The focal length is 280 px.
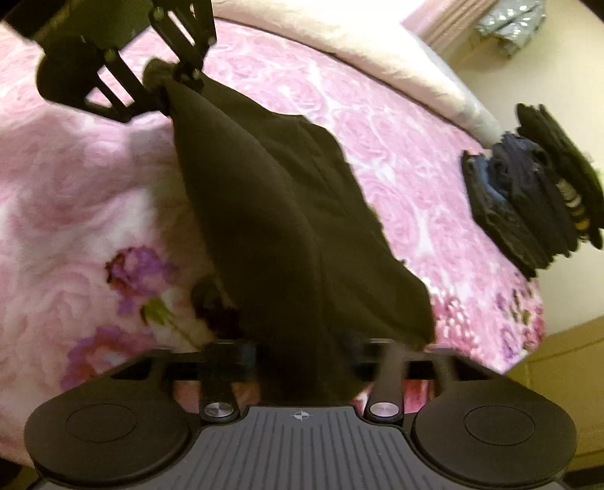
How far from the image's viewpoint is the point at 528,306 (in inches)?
23.97

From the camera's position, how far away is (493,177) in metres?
0.62

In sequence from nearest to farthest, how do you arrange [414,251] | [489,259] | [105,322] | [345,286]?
1. [105,322]
2. [345,286]
3. [414,251]
4. [489,259]

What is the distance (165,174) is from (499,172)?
811 millimetres

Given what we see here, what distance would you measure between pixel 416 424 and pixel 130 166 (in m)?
0.27

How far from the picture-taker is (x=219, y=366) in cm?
7.9

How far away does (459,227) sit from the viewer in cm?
48.2

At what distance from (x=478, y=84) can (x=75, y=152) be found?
3434 mm

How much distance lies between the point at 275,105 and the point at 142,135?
0.633 ft

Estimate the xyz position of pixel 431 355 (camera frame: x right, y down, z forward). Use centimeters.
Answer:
(4.5, 3.2, 8.2)

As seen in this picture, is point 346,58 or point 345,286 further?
point 346,58

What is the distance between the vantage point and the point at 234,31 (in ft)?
1.29

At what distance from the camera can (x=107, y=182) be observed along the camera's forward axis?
0.638 feet

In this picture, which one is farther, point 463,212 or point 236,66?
point 463,212

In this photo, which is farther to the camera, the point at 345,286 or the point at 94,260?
the point at 345,286

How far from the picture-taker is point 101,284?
0.17 m

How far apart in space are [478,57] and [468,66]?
185 millimetres

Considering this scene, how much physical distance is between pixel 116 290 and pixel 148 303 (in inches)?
1.08

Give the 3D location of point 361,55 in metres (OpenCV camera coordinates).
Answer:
(0.161, -0.518, 0.555)

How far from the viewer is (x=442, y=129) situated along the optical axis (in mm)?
699

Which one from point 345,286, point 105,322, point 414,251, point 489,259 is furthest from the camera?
point 489,259

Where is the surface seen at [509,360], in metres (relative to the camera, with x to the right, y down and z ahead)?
(0.464, 0.223, 0.452)

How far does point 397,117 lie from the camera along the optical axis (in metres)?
0.54
